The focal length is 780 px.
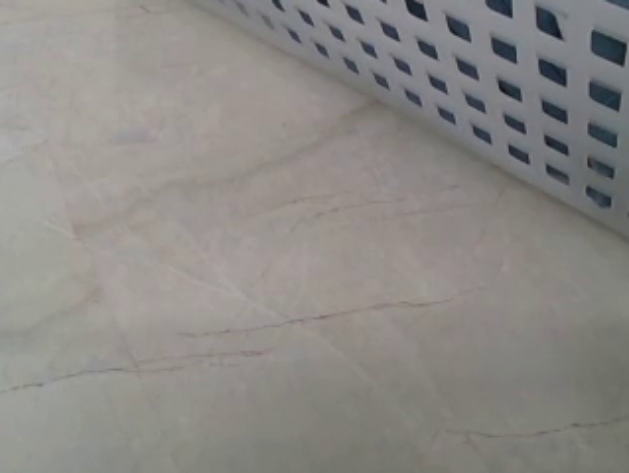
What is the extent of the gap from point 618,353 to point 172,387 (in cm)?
10.0

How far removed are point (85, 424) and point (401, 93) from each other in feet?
0.366

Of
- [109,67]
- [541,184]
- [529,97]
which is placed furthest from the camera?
[109,67]

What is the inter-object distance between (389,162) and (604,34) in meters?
0.092

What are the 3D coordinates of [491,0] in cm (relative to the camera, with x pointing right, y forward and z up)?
(3.2, 13.7, 4.3)

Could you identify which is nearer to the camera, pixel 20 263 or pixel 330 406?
pixel 330 406

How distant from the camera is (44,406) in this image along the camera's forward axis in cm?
18.0

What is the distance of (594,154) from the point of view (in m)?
0.159

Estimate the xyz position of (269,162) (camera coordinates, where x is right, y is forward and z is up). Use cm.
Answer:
(-1.2, 21.6, 2.1)

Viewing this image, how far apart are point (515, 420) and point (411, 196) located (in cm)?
6.5

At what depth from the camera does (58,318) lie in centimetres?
19.4

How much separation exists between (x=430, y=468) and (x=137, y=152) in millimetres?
121

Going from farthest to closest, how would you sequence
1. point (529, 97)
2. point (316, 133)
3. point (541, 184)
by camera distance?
point (316, 133) > point (541, 184) > point (529, 97)

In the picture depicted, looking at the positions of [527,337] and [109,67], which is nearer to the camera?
[527,337]

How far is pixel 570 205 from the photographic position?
19.2 cm

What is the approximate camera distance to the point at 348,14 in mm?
181

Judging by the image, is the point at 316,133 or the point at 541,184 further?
the point at 316,133

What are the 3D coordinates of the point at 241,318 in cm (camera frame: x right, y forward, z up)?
(-1.7, 18.8, -1.9)

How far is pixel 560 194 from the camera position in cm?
18.9

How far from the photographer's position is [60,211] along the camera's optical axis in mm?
214

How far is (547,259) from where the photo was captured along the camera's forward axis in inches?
7.40

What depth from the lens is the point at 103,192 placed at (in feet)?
0.711

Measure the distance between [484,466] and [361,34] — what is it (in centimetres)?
10.2
